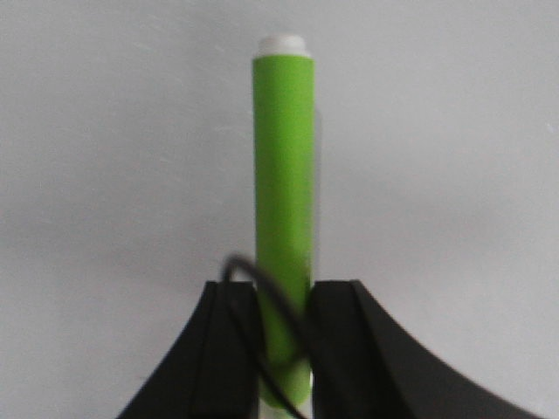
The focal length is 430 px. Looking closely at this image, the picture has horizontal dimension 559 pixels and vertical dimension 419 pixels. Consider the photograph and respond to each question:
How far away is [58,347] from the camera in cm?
13.5

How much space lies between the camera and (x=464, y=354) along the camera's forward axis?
0.136m

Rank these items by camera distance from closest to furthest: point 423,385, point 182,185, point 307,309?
point 423,385 < point 307,309 < point 182,185

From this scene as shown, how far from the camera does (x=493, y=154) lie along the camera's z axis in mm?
127

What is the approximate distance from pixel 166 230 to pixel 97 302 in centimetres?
3.1

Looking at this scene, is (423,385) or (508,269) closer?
(423,385)

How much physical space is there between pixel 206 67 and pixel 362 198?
0.195ft

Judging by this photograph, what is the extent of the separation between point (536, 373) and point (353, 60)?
0.371 feet

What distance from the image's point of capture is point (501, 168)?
0.128 metres

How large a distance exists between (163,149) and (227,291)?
0.049 m

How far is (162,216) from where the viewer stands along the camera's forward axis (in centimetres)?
12.9

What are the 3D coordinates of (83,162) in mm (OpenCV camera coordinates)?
(-57, -11, 127)

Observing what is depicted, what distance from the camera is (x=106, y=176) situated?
0.419 feet

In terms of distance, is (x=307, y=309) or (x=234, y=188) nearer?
(x=307, y=309)

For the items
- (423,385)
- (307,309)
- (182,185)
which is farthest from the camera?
(182,185)

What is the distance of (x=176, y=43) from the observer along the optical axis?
122 millimetres

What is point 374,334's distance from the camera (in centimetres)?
8.3

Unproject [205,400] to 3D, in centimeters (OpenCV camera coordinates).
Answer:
(-1.2, 3.3, 7.1)

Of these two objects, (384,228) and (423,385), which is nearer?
(423,385)

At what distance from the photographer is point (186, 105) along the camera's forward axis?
4.92 inches

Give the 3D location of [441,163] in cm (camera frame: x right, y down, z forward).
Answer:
(4.9, -1.1, 12.8)

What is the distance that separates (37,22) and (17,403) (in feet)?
0.382

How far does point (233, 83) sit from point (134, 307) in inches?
2.93
